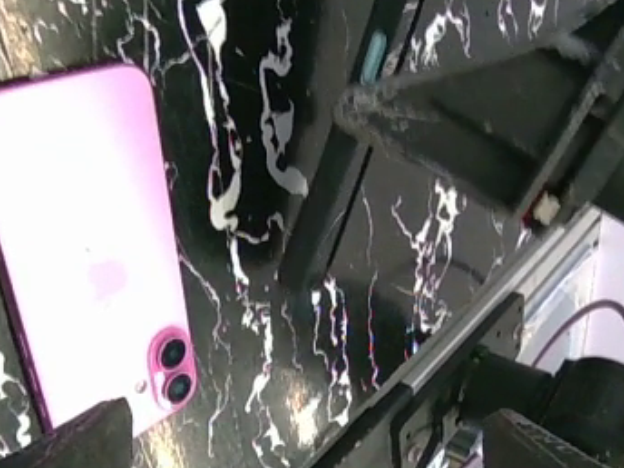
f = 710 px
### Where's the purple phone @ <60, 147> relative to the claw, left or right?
Left.

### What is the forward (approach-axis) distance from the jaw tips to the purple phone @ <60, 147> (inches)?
4.5 in.

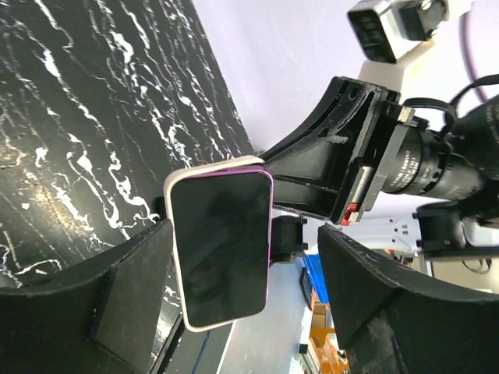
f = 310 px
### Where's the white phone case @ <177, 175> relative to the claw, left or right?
Left.

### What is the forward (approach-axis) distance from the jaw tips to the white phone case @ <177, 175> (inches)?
1.9 in.

